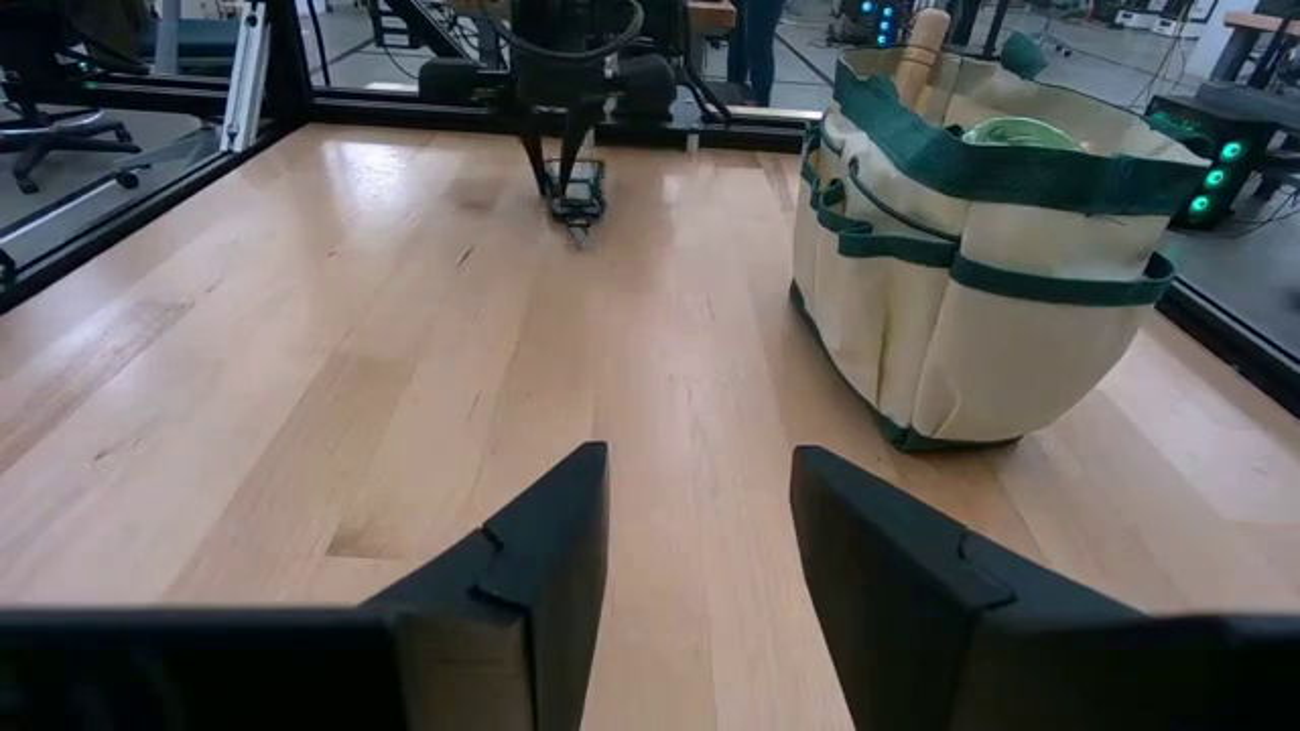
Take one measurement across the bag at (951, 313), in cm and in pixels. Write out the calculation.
True span ~ 18.8 cm
Edges: (904, 447), (1033, 84)
Span in pixels = sqrt((1033 - 904)**2 + (447 - 84)**2) = 385 px
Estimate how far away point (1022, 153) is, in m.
0.226
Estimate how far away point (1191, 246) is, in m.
2.899
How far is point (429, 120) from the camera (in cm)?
68.5
